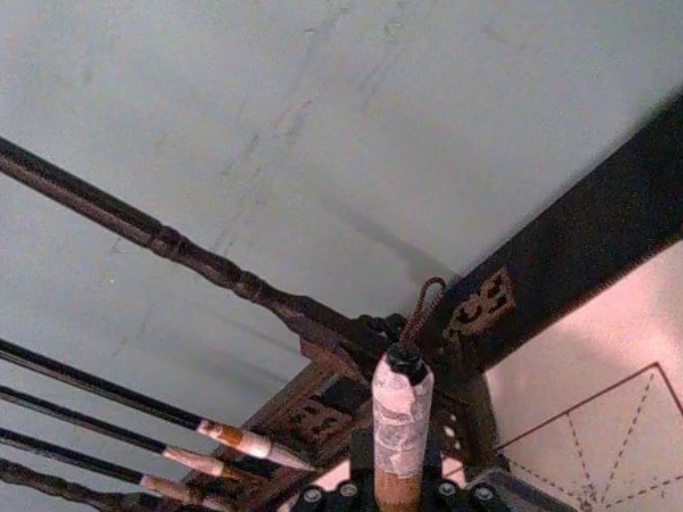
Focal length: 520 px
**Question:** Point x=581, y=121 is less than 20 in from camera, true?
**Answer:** Yes.

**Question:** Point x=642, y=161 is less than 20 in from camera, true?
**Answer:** Yes.

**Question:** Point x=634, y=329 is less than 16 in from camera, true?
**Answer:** Yes.

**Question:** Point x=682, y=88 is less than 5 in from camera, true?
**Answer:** No.

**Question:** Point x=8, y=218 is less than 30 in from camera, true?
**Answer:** Yes.

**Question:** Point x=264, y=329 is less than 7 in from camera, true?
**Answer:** No.

